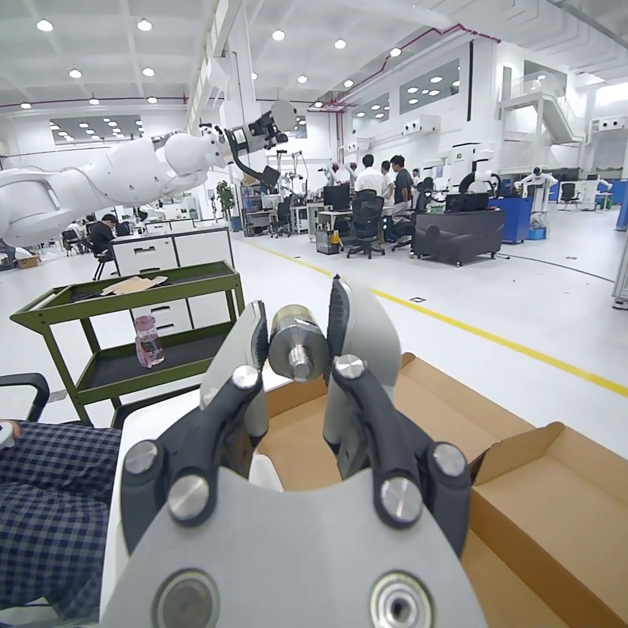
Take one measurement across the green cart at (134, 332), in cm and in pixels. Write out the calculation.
Actual size: about 65.9 cm
Opposite edges: (58, 372), (239, 279)
Size in pixels = sqrt((239 - 58)^2 + (372 - 279)^2) = 203 px
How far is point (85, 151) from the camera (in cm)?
560.5
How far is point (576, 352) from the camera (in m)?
1.475
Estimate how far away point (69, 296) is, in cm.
103.5
